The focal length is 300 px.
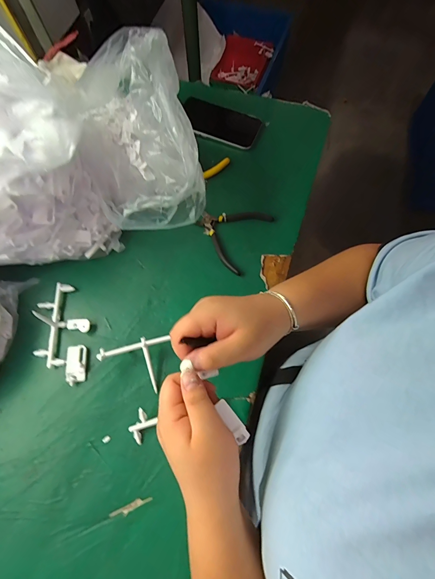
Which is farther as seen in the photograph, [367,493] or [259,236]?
[259,236]

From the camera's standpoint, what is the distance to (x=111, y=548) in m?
0.346

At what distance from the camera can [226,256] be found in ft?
1.504

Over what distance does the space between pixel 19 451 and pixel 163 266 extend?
30.5cm

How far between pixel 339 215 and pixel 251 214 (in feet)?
4.950

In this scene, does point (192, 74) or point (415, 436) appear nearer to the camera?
point (415, 436)

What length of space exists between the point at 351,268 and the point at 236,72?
1615mm

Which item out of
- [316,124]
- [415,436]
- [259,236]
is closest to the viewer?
[415,436]

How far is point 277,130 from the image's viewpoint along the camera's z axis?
0.526 meters

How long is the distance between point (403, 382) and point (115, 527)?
0.358 metres

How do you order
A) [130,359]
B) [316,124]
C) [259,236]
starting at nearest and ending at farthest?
[130,359]
[259,236]
[316,124]

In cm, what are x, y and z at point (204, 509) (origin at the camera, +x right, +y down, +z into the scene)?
(-1.0, 17.7, 24.4)

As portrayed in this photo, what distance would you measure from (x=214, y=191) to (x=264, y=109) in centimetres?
18.2

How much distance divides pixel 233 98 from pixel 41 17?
16.30 inches

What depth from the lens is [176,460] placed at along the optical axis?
0.253 m

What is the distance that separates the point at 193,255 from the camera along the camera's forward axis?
0.464 metres

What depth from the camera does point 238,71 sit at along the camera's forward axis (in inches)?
61.28

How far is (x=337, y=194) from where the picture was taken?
1.667 meters

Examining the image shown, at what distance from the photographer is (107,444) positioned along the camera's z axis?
0.383 metres

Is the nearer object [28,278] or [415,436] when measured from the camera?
[415,436]

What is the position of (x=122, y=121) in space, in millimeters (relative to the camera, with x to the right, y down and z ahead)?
(-141, -250, 449)

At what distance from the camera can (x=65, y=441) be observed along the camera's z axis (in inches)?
15.18

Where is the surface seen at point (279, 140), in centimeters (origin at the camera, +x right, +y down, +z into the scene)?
(10.6, -25.7, 52.0)
